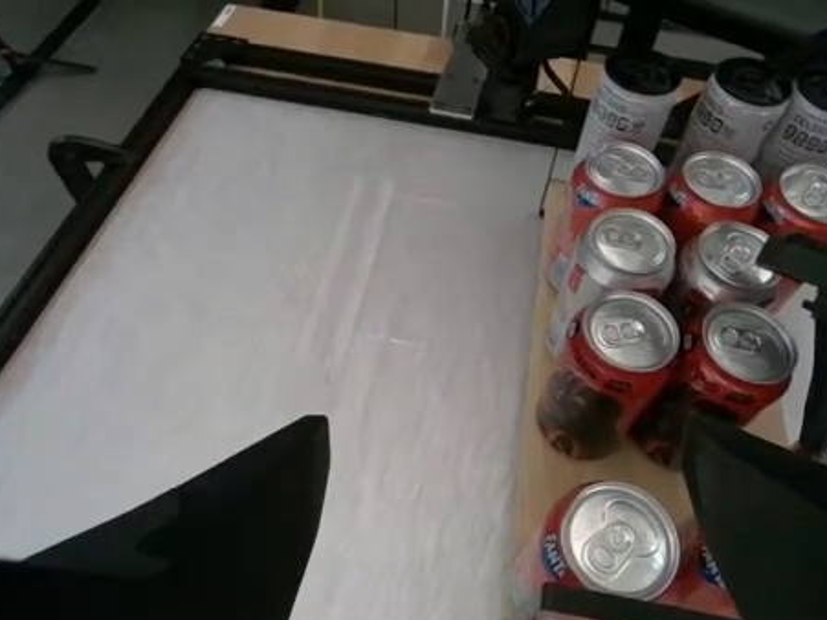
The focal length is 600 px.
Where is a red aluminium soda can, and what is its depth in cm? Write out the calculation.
Pixel: (712, 189)
Edges: (667, 207), (757, 177)
Apparent size = sqrt((757 - 667)**2 + (207 - 177)**2) = 95 px
Physical size ~ 6.8 cm
Distance = focal length * physical size / apparent size = 600 * 6.8 / 95 = 42.9 cm
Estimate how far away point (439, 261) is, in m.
0.573
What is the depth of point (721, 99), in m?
0.415
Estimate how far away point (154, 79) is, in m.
2.059
